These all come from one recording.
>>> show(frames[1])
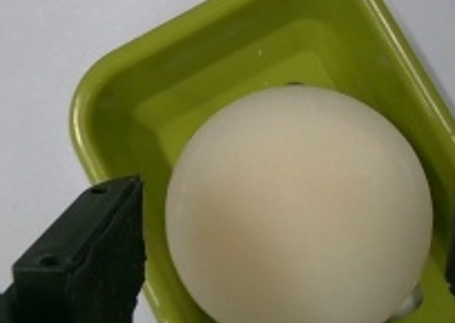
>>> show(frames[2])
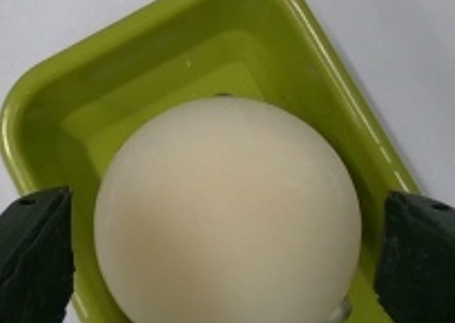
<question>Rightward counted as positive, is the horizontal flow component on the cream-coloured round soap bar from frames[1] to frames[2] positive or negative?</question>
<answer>negative</answer>
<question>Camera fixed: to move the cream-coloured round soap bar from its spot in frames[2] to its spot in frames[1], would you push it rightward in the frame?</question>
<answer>yes</answer>
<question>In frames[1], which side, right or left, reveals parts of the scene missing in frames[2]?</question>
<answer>left</answer>
